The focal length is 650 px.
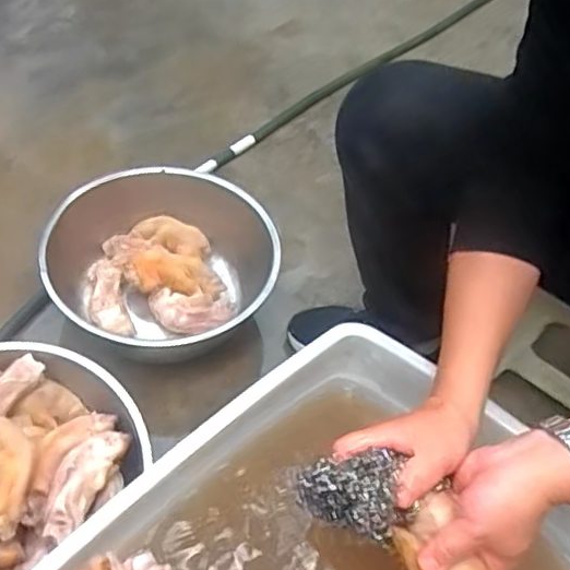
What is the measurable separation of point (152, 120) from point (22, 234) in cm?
42.2

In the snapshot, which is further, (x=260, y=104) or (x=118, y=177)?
(x=260, y=104)

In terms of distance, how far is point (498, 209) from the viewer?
29.24 inches

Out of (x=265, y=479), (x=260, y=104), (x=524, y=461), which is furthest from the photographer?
(x=260, y=104)

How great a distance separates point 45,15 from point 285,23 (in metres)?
0.688

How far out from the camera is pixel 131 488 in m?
0.611

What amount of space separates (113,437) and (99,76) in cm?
104.3

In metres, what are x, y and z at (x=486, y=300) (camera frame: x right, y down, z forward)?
(0.185, 0.013, 0.677)

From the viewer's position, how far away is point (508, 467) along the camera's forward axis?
58.6cm

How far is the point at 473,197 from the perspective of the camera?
74.8 centimetres

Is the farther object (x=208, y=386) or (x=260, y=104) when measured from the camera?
(x=260, y=104)

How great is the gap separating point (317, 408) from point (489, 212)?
0.286 m

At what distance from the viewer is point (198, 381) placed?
1048mm

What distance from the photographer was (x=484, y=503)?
22.85 inches

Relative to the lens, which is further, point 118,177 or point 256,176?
point 256,176

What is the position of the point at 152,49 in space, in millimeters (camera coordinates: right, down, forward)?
(-343, -606, 1616)

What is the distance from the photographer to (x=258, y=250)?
1.236 m

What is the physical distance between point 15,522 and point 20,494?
0.032 m

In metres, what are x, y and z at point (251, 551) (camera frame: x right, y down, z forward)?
(-0.039, 0.275, 0.692)

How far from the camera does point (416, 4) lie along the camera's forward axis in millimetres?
1833

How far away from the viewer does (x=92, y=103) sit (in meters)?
1.483

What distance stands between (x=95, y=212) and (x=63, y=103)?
1.629 feet

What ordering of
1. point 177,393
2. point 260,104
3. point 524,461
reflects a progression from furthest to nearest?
point 260,104
point 177,393
point 524,461
